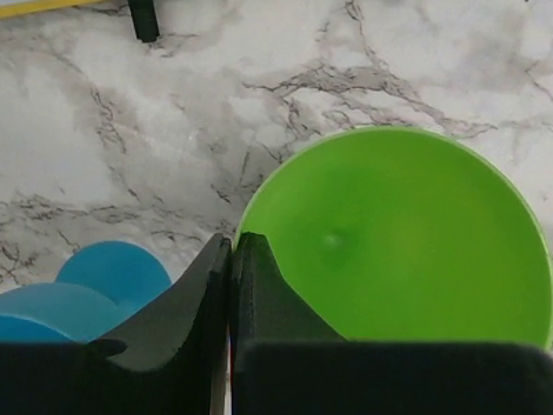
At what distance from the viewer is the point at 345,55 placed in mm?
326

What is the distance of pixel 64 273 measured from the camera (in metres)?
0.324

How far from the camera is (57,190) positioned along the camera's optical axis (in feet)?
1.054

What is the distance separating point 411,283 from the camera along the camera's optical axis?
0.193m

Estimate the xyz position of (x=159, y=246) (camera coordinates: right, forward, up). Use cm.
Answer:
(-7.1, 32.9, -2.3)

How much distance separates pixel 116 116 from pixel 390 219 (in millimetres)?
194

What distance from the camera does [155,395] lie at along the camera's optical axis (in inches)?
1.82

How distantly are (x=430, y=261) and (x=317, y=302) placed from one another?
0.150 feet

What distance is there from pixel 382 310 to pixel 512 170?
191 millimetres

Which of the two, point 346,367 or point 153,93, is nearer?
point 346,367

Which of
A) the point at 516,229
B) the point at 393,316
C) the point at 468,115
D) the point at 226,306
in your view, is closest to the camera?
the point at 226,306

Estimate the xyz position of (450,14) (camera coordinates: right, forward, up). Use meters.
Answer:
(0.107, 0.328, 0.119)

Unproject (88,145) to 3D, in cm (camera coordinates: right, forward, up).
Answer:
(-11.3, 32.0, 3.7)

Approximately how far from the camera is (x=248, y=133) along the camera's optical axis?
32.6 centimetres

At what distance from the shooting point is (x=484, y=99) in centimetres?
33.5

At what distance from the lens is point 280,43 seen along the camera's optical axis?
0.322 metres

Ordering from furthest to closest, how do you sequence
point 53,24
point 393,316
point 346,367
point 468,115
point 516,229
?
point 468,115, point 53,24, point 393,316, point 516,229, point 346,367

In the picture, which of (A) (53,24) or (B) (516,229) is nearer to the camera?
(B) (516,229)

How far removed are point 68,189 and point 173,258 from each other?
75mm

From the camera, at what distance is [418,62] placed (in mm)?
330

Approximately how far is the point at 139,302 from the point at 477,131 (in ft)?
0.765

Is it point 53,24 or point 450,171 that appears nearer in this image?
point 450,171

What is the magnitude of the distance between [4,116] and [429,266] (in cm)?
25.9
